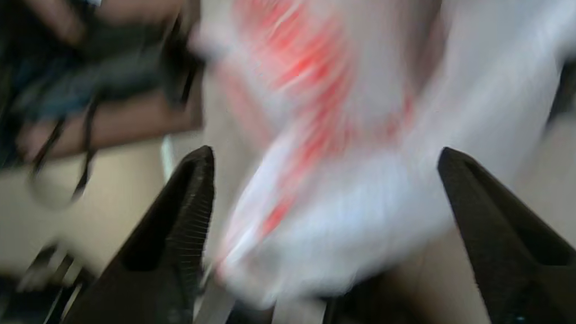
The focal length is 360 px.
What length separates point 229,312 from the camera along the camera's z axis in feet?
1.96

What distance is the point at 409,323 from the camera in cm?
60.4

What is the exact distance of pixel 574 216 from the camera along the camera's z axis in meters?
0.46

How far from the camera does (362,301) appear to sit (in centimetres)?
57.1

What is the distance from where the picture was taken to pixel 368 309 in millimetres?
567

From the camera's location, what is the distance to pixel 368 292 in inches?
23.68

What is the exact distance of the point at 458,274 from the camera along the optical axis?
0.58 m

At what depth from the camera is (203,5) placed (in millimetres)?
823
